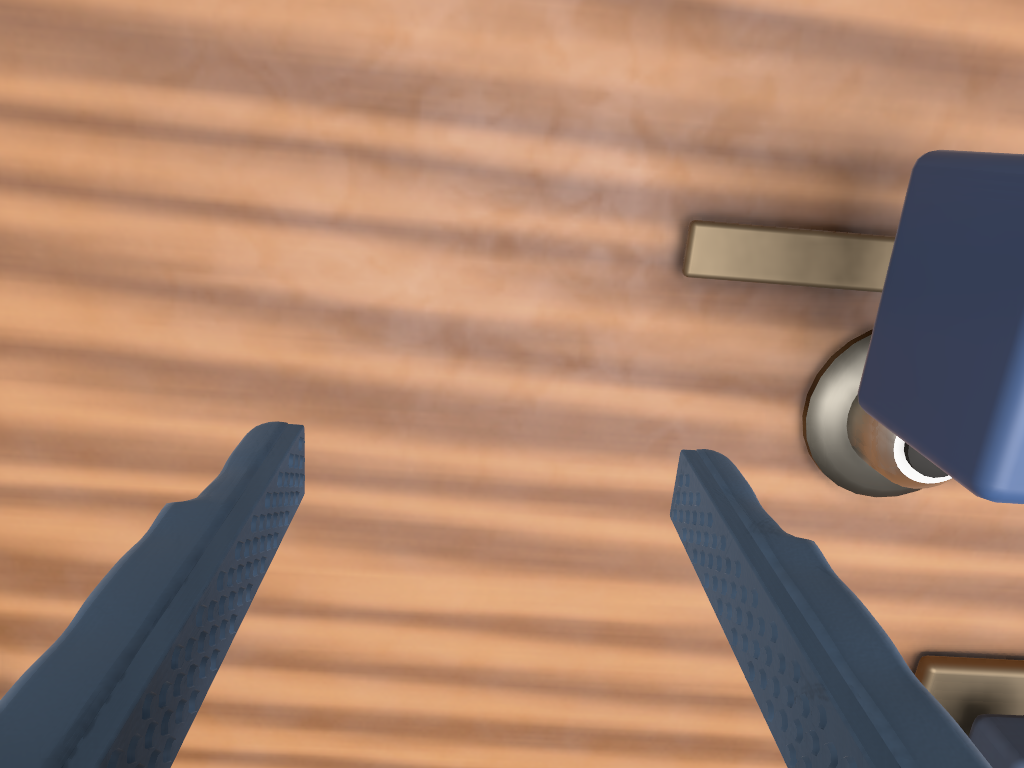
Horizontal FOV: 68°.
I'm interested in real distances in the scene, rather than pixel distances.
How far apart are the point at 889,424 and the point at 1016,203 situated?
0.097 meters

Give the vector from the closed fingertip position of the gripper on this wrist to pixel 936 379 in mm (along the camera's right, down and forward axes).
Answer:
(157, -21, 106)

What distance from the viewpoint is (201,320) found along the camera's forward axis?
0.389 meters

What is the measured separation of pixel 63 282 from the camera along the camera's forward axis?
381 millimetres

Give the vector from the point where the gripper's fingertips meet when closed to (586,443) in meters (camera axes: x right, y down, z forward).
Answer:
(0.045, 0.014, 0.251)

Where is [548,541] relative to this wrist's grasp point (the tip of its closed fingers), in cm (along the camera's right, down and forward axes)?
(2.5, 7.2, 27.0)

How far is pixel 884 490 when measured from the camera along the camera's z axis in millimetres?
420

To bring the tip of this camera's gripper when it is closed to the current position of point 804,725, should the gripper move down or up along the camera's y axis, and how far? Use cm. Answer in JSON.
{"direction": "down", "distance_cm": 2.6}

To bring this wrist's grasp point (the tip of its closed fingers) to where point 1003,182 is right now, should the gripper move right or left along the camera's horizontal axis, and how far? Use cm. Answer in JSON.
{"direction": "right", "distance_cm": 16.3}

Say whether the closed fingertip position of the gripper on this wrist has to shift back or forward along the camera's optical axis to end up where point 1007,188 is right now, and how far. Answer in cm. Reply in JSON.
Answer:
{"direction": "forward", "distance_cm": 7.6}

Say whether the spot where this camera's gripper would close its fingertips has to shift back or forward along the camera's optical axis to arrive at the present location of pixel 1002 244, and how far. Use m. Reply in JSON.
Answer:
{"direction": "forward", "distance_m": 0.076}

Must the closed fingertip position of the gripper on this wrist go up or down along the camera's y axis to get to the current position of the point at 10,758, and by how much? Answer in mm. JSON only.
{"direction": "down", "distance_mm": 18}

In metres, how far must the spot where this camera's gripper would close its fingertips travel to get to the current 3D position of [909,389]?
0.199

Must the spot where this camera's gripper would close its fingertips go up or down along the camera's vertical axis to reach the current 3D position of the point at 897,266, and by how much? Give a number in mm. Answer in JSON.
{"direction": "up", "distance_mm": 66}

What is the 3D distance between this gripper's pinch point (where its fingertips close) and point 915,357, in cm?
19.9

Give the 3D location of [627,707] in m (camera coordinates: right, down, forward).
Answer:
(0.073, 0.203, 0.478)

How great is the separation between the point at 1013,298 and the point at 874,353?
0.081m

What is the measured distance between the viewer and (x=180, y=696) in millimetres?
96

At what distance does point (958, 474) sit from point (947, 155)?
0.118 metres

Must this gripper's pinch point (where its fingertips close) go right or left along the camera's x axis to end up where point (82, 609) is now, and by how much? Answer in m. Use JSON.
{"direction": "left", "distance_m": 0.051}
